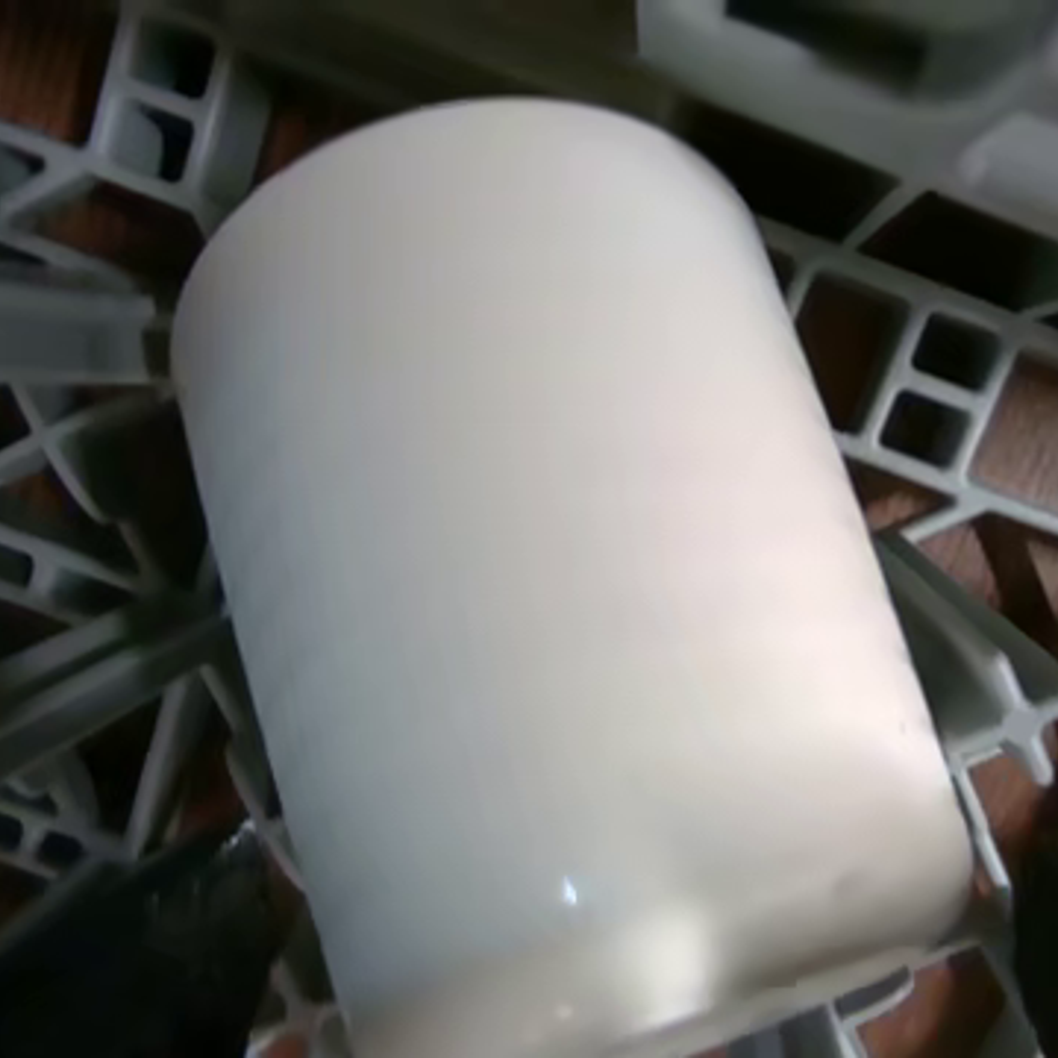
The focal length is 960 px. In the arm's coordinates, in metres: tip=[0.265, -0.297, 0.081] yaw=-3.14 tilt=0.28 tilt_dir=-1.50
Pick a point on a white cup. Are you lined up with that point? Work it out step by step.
White cup: at (612, 780)
Spot straight below the gripper: (644, 877)
Gap right in the picture: about -0.002 m
Gap up in the picture: about 0.016 m
Picture right, in the arm's axes = (cos(yaw), sin(yaw)) = (cos(-3.14), sin(-3.14)) = (-1.000, -0.002)
Picture up, in the arm's axes = (-sin(yaw), cos(yaw)) = (0.002, -1.000)
Move = gap right * picture right + gap up * picture up = -0.002 * (-1.000, -0.002) + 0.016 * (0.002, -1.000) = (0.002, -0.016) m
Target = tip + move = (0.265, -0.297) + (0.002, -0.016) = (0.267, -0.313) m
Distance to move = sqrt(0.002^2 + (-0.016)^2) = 0.016 m
Lined up (within 0.02 m)? 0.016 < 0.02, so yes
